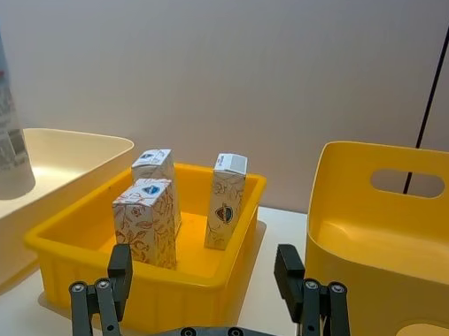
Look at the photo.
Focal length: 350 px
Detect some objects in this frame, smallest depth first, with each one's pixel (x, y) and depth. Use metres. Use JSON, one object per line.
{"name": "yellow plastic bin", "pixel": [206, 286], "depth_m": 0.243}
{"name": "small patterned box", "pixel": [143, 214], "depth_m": 0.290}
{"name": "small patterned box", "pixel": [229, 170], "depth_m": 0.370}
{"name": "small patterned box", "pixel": [153, 164], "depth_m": 0.380}

